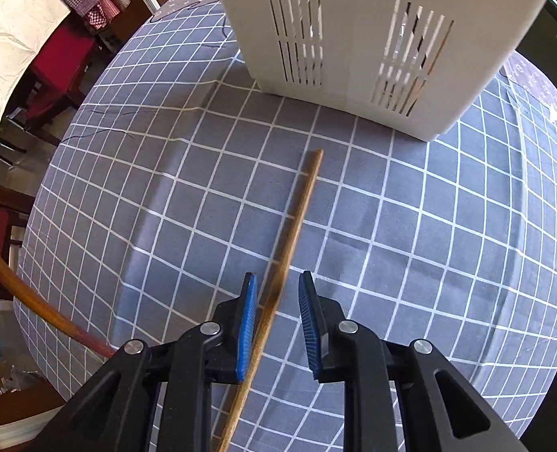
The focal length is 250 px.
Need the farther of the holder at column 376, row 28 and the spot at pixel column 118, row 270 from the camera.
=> The spot at pixel column 118, row 270.
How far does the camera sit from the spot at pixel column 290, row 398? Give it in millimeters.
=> 126 millimetres.
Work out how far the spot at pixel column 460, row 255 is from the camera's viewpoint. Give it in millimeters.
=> 125 millimetres.
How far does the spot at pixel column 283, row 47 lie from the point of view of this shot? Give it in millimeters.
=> 108 millimetres.
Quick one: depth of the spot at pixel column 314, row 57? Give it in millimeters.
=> 108 millimetres.
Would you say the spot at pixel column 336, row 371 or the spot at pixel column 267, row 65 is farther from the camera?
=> The spot at pixel column 267, row 65.
